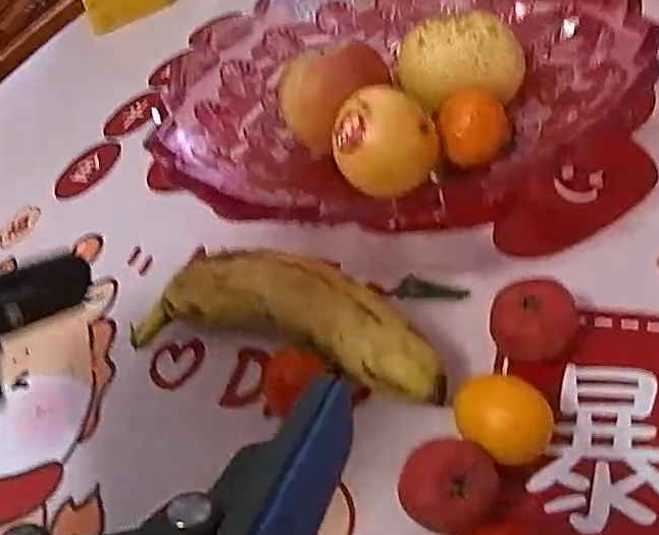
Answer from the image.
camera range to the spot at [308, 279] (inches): 10.3
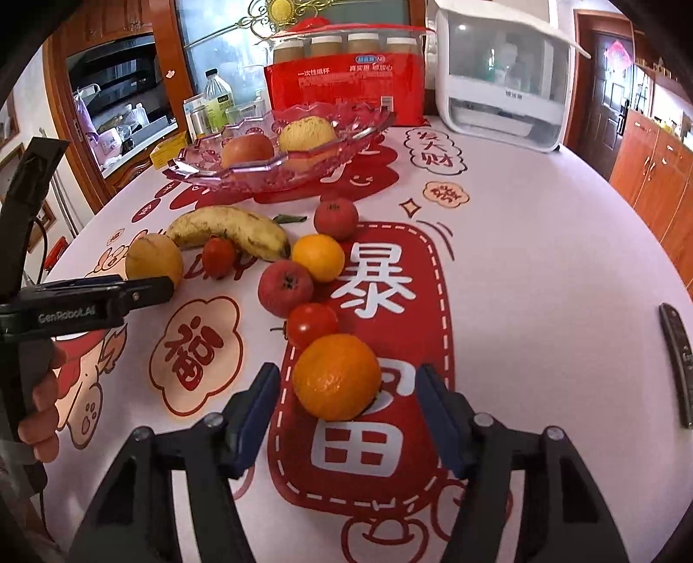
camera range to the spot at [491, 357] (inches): 5.3
